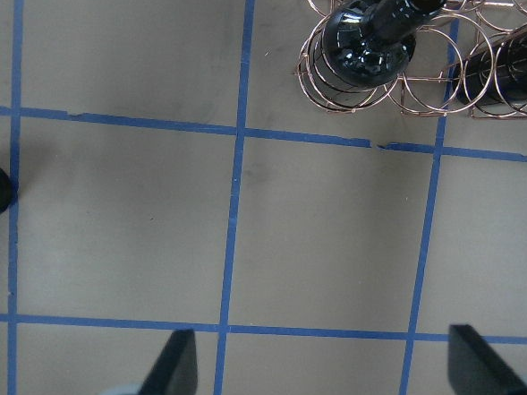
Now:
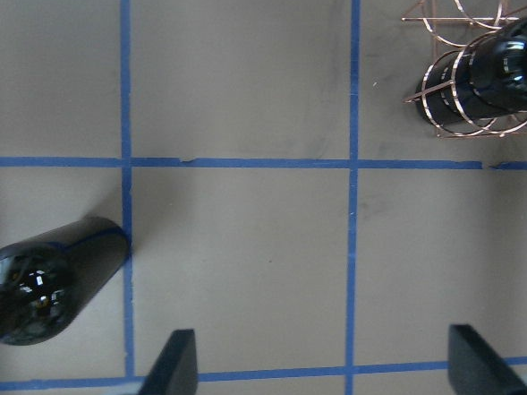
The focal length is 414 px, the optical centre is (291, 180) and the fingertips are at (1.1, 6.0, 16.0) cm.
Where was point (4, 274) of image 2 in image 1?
out of view
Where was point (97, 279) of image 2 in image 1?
out of view
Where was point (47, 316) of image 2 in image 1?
out of view
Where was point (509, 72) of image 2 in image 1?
[341, 47]
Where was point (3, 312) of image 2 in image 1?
out of view
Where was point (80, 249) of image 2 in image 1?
out of view
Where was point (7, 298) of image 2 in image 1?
out of view
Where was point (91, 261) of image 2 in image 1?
out of view
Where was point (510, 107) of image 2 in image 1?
[358, 84]
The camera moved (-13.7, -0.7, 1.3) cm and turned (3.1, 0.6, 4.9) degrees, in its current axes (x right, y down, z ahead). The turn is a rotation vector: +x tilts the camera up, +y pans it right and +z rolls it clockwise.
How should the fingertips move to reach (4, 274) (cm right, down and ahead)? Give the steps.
Same point in image 1: out of view, so can't triangulate
Depth by eye ≈ 27.1 cm
Right of the camera = (x − centre x) × depth / focal length = (4 − 291) × 27.1 / 414 = -18.8 cm
Down from the camera = (y − centre y) × depth / focal length = (274 − 180) × 27.1 / 414 = 6.2 cm
Offset = (right, down, depth) − fingertips = (-18.8, 6.2, 27.1) − (1.1, 6.0, 16.0) = (-19.9, 0.2, 11.1) cm
Between the fingers? no
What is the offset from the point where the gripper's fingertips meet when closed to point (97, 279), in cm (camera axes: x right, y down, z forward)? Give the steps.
Same point in image 1: out of view, so can't triangulate
Depth by eye ≈ 33.8 cm
Right of the camera = (x − centre x) × depth / focal length = (97 − 291) × 33.8 / 414 = -15.8 cm
Down from the camera = (y − centre y) × depth / focal length = (279 − 180) × 33.8 / 414 = 8.1 cm
Offset = (right, down, depth) − fingertips = (-15.8, 8.1, 33.8) − (1.1, 6.0, 16.0) = (-16.9, 2.1, 17.8) cm
Between the fingers? no
